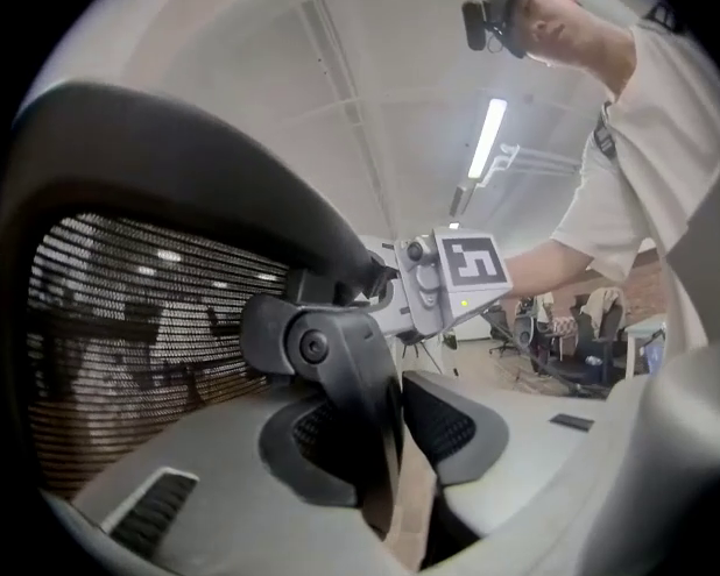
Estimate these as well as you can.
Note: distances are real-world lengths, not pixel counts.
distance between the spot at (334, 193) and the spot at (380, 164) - 100 centimeters
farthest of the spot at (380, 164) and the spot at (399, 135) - the spot at (380, 164)
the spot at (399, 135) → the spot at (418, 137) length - 26 centimeters
